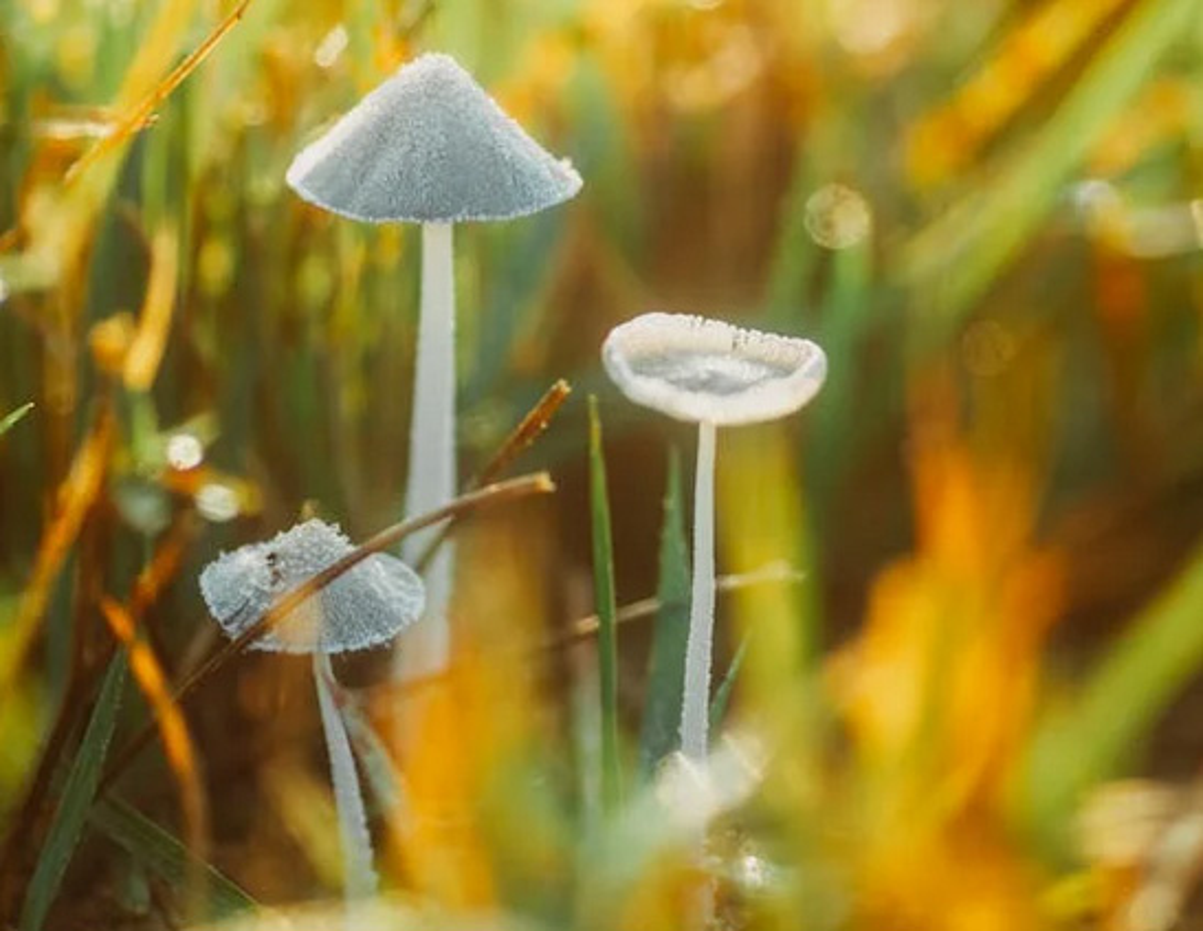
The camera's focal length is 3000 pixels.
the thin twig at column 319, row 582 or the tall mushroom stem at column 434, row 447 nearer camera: the thin twig
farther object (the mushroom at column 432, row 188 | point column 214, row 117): point column 214, row 117
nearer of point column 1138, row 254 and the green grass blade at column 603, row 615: the green grass blade at column 603, row 615
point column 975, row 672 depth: 18.0 centimetres
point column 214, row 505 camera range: 22.8 centimetres
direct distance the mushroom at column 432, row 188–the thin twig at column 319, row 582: 3.3 centimetres
